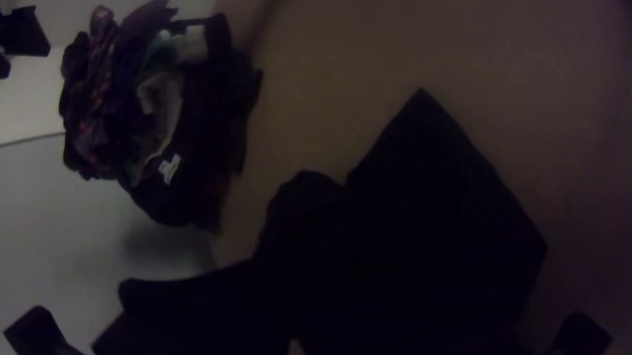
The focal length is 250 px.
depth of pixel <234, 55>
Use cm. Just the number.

26.8

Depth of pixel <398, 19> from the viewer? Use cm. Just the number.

13.8

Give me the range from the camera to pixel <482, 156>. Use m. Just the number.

0.111

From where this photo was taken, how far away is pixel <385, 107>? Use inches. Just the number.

6.2

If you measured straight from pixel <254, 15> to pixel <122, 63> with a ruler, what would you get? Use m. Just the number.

0.176

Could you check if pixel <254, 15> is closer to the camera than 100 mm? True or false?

False.

